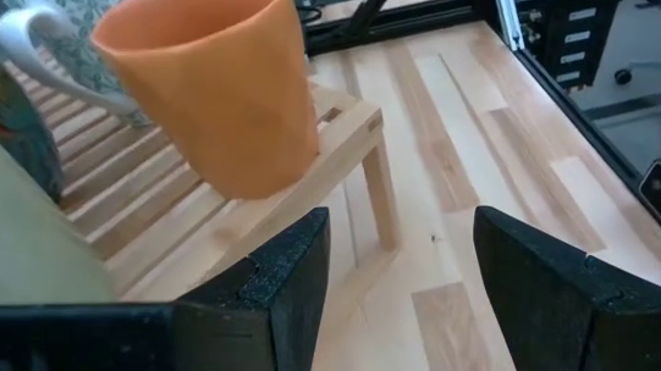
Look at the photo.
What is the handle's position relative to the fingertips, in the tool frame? left: 17.4 centimeters, up: 5.5 centimeters, forward: 11.2 centimeters
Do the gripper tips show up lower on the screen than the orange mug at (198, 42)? yes
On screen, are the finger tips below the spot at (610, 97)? yes
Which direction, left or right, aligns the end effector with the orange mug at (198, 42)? left
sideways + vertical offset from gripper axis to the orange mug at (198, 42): left: 7.3 centimeters, up: 4.5 centimeters
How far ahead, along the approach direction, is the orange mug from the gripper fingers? 5.7 centimeters
